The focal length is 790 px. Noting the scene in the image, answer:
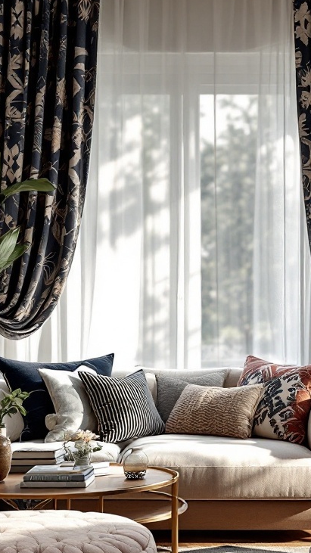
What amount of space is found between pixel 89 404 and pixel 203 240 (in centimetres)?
135

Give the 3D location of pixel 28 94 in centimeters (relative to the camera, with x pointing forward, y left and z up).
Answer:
(475, 76, 109)

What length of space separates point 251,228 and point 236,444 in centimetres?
153

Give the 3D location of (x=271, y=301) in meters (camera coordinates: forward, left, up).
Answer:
(4.72, -0.70, -0.15)

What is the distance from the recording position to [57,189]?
4700 millimetres

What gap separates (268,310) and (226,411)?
3.12 feet

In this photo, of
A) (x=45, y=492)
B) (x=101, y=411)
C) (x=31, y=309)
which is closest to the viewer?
(x=45, y=492)

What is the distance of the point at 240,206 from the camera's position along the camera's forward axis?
478cm

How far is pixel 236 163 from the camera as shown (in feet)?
15.7

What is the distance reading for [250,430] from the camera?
13.0 ft

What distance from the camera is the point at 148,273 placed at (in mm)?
4749

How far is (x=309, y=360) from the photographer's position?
185 inches

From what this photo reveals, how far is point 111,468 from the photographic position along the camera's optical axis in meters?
3.18

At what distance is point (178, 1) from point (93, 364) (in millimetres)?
2262

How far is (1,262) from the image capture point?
4193 millimetres

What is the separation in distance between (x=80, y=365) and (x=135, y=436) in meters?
0.52

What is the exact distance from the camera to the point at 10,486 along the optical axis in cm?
280

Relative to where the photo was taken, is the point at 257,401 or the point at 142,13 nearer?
the point at 257,401

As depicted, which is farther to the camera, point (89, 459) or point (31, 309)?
point (31, 309)

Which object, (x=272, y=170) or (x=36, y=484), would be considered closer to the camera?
(x=36, y=484)

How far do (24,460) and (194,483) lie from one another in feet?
2.79

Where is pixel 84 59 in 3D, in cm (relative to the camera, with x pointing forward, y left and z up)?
(470, 42, 129)

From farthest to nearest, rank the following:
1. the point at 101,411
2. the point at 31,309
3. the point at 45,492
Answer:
the point at 31,309 → the point at 101,411 → the point at 45,492
